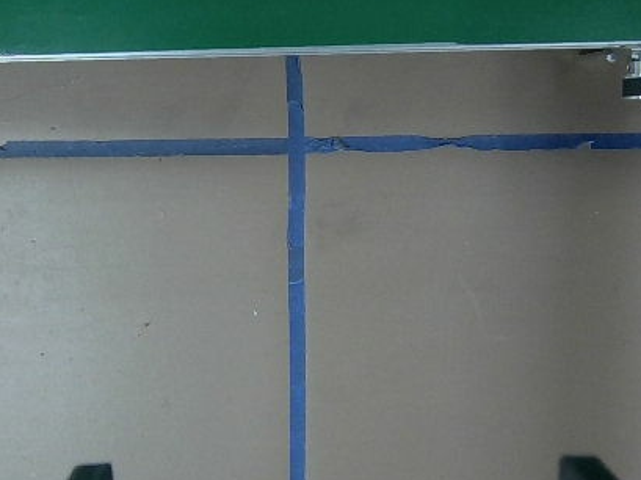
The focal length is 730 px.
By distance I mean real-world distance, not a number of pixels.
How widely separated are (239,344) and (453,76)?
0.699 ft

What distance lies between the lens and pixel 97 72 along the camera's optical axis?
0.429 meters

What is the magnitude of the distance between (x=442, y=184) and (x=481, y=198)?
0.086ft

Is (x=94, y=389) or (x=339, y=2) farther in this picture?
(x=94, y=389)

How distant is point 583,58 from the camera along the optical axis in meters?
0.451

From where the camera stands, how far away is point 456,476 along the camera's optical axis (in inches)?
19.20

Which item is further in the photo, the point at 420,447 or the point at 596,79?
the point at 420,447

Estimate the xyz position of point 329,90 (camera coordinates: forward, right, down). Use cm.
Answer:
(44.2, 0.6, -9.1)

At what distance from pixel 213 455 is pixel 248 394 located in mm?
46

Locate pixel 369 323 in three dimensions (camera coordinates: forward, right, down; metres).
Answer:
(0.467, 0.031, 0.053)

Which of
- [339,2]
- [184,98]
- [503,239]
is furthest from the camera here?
[503,239]

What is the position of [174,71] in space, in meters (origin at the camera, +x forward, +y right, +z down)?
(0.433, -0.088, -0.102)

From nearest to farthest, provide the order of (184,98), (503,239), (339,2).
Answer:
(339,2) < (184,98) < (503,239)

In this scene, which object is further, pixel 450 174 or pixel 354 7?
pixel 450 174

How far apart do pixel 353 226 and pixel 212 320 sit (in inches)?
4.20

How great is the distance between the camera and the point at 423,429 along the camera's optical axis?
481mm

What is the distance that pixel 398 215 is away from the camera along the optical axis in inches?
18.02

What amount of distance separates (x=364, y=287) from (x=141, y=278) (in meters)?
0.140

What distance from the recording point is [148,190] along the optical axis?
44.3cm

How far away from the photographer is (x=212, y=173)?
44.4 centimetres

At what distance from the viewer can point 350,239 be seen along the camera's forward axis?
45.8 centimetres

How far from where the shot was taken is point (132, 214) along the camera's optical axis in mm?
444

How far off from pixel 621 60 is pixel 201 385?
329 mm
